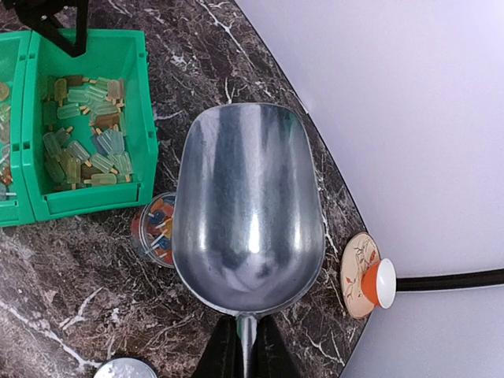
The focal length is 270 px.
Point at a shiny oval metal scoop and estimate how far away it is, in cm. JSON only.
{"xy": [247, 239], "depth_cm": 9.2}
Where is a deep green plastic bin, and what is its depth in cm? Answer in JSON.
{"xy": [116, 54], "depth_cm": 24.9}
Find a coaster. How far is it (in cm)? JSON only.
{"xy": [361, 253], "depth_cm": 59.1}
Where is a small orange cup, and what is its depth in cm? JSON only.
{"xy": [379, 279], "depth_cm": 53.6}
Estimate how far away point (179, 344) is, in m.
0.304
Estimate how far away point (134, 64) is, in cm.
24.3
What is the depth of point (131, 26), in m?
0.353
